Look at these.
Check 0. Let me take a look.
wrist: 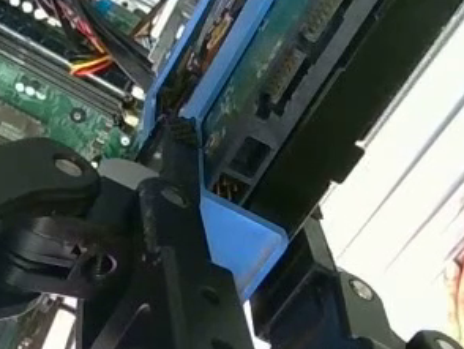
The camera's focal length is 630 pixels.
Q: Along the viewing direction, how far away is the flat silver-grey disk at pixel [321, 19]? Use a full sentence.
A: The flat silver-grey disk at pixel [321, 19] appears at a camera distance of 11.7 cm.
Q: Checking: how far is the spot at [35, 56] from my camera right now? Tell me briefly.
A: The depth at the spot at [35, 56] is 42.9 cm.
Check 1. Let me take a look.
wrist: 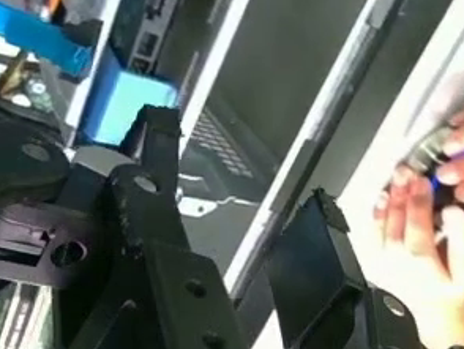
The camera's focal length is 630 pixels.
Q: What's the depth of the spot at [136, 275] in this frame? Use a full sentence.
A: The z-distance from the camera to the spot at [136, 275] is 8.9 cm.
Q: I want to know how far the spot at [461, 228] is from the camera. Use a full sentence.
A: Seen from the camera, the spot at [461, 228] lies at a depth of 46.2 cm.
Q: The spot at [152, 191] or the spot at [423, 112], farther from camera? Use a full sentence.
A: When the spot at [152, 191] and the spot at [423, 112] are compared by camera distance, the farther is the spot at [423, 112].
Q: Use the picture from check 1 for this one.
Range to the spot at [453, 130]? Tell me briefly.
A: The spot at [453, 130] is at a depth of 47.9 cm.
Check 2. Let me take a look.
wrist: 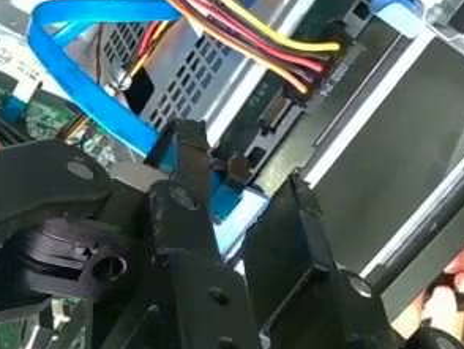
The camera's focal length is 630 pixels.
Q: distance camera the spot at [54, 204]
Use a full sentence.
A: Along the camera's viewing axis, the spot at [54, 204] is 9.9 cm out.
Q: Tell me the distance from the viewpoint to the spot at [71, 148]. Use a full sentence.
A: From where the picture was taken, the spot at [71, 148] is about 11.3 cm away.
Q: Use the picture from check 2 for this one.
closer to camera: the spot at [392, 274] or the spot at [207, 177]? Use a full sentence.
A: Of the spot at [207, 177] and the spot at [392, 274], the one nearer the lens is the spot at [207, 177].
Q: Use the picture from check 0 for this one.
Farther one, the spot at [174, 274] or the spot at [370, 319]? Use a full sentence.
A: From the camera's viewpoint, the farther of the spot at [174, 274] and the spot at [370, 319] is the spot at [370, 319].
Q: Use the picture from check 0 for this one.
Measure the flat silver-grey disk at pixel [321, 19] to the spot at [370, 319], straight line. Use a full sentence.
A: The estimated distance from the spot at [370, 319] to the flat silver-grey disk at pixel [321, 19] is 5.5 cm.
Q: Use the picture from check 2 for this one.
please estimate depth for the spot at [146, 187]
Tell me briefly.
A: The spot at [146, 187] sits 12.2 cm from the camera.
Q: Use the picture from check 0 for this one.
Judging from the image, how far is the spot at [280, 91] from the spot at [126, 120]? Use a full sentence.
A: As the crow flies, the spot at [280, 91] to the spot at [126, 120] is 32.3 cm.
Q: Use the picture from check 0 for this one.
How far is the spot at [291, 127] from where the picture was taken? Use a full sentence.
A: Measured from the camera, the spot at [291, 127] is 12.4 cm away.
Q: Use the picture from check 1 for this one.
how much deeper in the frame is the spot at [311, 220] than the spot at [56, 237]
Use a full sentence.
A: The spot at [311, 220] is farther from the camera than the spot at [56, 237] by 4.5 cm.
